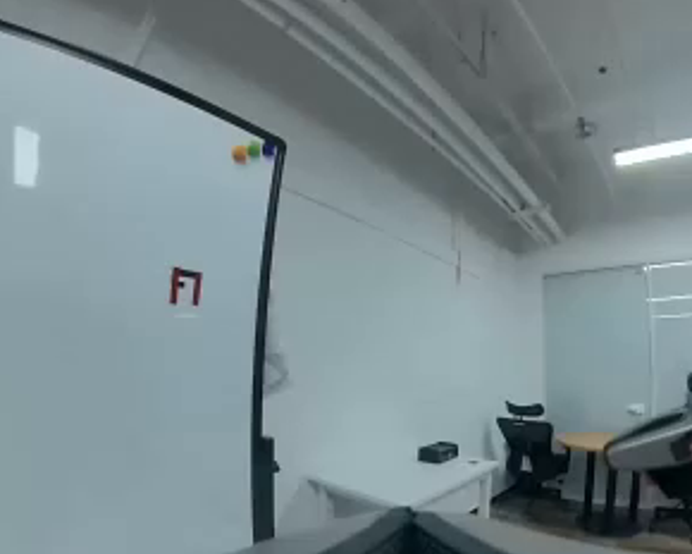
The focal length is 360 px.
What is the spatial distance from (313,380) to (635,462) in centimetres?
167.3

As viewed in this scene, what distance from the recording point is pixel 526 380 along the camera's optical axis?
312.3cm

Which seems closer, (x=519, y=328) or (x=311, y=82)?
(x=311, y=82)

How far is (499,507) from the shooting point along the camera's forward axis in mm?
2610

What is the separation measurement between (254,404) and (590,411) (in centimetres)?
336.4

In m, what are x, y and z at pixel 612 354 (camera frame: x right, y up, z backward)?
(2.472, -0.667, -2.757)

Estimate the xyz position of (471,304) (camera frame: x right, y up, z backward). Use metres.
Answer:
(1.058, -0.219, -2.925)

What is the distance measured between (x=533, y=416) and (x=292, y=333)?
226.4cm

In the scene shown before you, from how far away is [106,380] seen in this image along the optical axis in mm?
454

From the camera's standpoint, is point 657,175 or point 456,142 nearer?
point 456,142

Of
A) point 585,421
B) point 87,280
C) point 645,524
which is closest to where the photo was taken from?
point 87,280

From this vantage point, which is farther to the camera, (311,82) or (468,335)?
(468,335)

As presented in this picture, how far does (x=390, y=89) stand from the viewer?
6.149 feet

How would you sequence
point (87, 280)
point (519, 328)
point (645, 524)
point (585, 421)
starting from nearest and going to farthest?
point (87, 280) < point (645, 524) < point (585, 421) < point (519, 328)

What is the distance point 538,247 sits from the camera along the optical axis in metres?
3.555

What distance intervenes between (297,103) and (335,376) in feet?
5.187

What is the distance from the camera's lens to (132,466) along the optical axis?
44.8 centimetres

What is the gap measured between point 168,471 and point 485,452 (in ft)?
9.660

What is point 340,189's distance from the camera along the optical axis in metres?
2.180

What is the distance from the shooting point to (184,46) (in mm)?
1662

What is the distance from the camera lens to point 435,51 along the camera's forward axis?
240.4 centimetres

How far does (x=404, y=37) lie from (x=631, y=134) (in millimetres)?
2356

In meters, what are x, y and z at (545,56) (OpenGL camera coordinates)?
(1.062, 1.287, -1.722)
